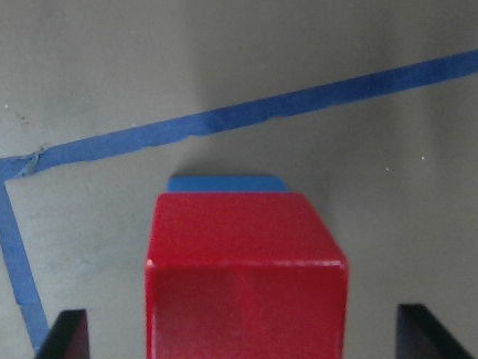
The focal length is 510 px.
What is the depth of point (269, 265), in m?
0.134
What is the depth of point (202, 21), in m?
0.204
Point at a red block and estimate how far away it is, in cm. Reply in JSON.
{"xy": [246, 271], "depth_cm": 13.4}
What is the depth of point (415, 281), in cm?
23.2
